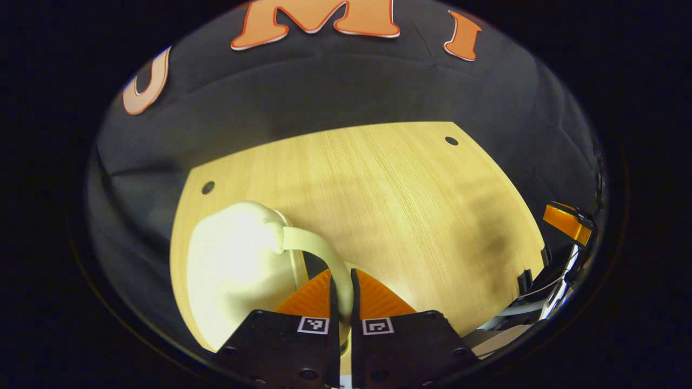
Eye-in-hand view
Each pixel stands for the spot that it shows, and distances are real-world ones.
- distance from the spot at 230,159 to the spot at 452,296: 742 mm.
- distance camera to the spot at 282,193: 406 mm.
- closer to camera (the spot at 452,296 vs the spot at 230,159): The spot at 452,296.
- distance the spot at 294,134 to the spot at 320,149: 101 mm.
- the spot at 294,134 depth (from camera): 483 mm.
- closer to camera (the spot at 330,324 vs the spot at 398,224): The spot at 330,324.
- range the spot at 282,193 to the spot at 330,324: 382 mm.
